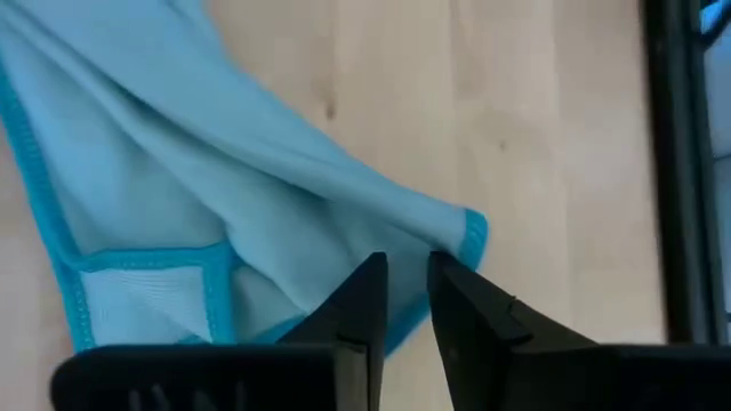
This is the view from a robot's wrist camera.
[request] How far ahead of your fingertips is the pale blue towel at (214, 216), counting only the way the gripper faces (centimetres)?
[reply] approximately 1.4 cm
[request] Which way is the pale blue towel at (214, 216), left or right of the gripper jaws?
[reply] left
